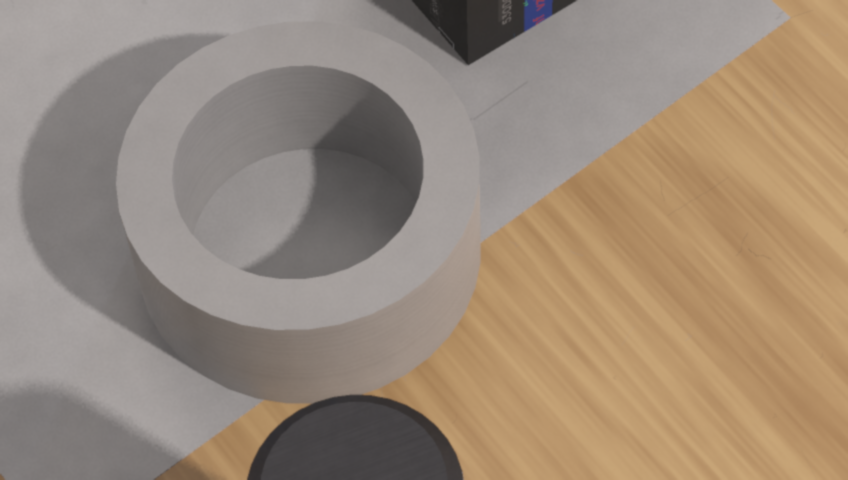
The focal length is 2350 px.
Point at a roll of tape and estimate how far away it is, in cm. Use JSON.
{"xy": [271, 115], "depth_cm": 74.7}
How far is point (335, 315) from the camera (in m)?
0.681
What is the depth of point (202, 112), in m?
0.722
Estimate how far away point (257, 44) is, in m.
0.731
